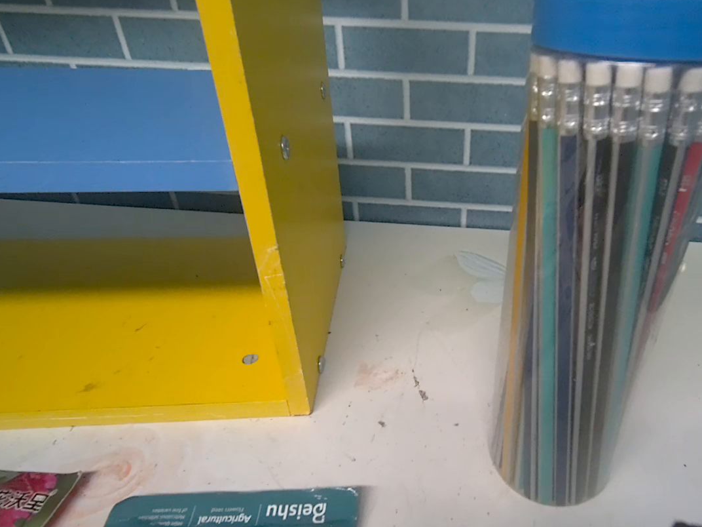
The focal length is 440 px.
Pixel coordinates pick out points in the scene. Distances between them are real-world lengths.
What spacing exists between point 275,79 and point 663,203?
0.572 ft

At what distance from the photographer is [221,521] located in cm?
22.2

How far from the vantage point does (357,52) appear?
452 mm

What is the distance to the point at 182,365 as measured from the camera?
1.025 feet

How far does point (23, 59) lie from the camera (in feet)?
1.815

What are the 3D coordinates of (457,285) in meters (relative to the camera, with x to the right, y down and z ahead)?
(0.096, 0.018, 0.375)

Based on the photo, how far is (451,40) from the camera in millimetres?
418

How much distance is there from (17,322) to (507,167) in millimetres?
433

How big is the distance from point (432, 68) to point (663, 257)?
0.350m

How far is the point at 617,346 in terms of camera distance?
149 millimetres

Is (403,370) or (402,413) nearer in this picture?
(402,413)

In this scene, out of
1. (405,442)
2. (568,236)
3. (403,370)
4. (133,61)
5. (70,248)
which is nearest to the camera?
(568,236)

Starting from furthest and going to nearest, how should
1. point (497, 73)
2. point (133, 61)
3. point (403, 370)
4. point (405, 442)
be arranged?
point (133, 61), point (497, 73), point (403, 370), point (405, 442)

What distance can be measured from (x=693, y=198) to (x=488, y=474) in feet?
0.538

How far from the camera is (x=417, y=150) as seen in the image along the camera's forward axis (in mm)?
479

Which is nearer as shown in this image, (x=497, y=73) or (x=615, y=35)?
(x=615, y=35)

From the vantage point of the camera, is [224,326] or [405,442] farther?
[224,326]

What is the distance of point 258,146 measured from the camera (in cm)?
20.0

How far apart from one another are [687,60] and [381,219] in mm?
428

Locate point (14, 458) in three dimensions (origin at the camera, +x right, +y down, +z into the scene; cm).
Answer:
(-17.8, 10.1, 27.9)

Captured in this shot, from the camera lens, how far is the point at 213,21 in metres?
0.183

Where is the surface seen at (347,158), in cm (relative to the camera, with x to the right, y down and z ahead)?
(0.2, -10.6, 50.5)

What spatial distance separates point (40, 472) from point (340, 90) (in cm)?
37.2
